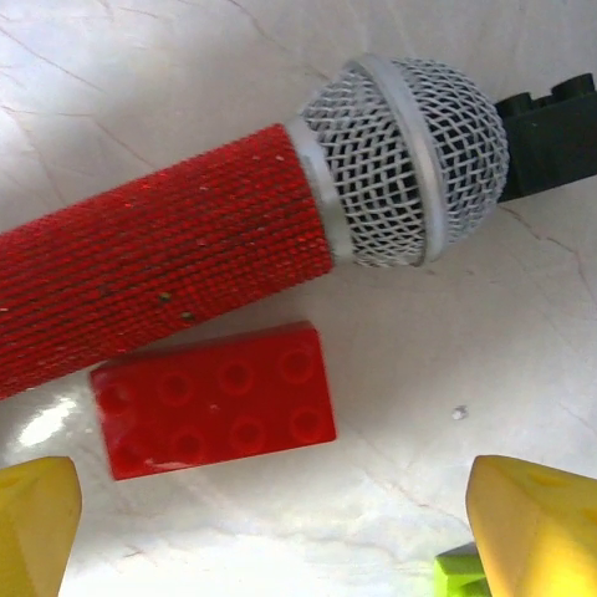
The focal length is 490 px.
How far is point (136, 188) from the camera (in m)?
0.11
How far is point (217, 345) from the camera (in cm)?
13.4
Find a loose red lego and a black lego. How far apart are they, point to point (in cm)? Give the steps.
Loose red lego: at (213, 418), depth ≈ 13.3 cm
Black lego: at (573, 126), depth ≈ 11.5 cm
Difference across the image ≈ 11.4 cm
Depth difference = 13.3 - 11.5 = 1.8 cm
Straight-line distance = √(difference across the image² + depth difference²) = √(11.4² + 1.8²) = 11.5 cm
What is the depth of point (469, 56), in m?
0.14
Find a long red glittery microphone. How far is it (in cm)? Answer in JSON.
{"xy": [113, 281], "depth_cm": 10.6}
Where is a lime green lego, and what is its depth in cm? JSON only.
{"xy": [459, 573], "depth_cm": 14.8}
